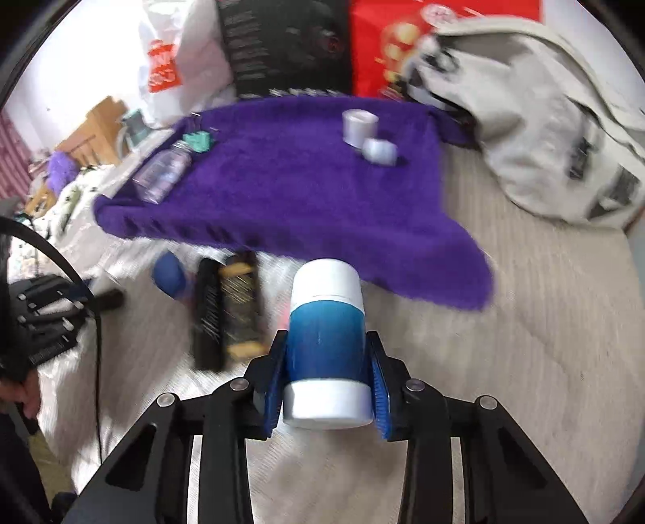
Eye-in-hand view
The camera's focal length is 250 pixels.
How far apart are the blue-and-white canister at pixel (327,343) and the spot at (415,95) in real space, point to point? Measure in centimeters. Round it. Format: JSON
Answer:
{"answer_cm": 31}
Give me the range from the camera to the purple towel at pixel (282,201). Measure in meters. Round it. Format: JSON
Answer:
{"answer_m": 0.19}
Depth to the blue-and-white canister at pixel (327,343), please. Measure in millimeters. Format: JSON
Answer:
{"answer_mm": 91}
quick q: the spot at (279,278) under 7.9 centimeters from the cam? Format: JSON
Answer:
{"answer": false}
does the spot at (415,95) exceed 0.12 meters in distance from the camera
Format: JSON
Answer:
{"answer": true}
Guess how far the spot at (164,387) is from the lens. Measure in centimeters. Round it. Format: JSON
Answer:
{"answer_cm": 13}
